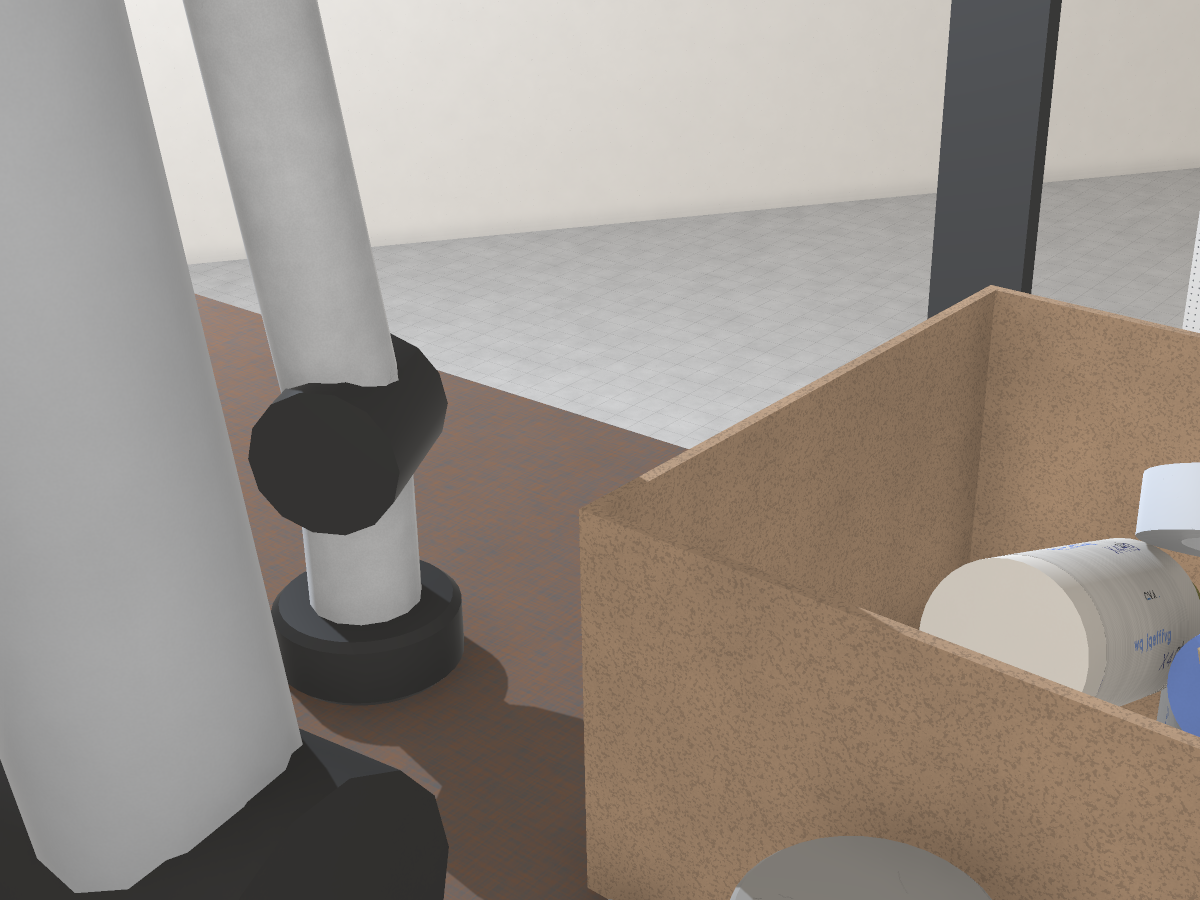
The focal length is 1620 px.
the depth at the bottle located at (x=1074, y=614)?
Answer:
53.9 cm
the depth at point (x=16, y=257)?
Answer:
33.2 cm
the depth at point (x=78, y=445)?
Answer:
35.6 cm
the depth at point (x=630, y=587)?
Answer:
57.1 cm
the depth at point (x=253, y=6)?
Answer:
64.8 cm
the depth at point (x=299, y=10)?
Answer:
65.9 cm
Check if point (x=897, y=816) is closer to camera than point (x=1062, y=400). Return a boolean.
Answer:
true
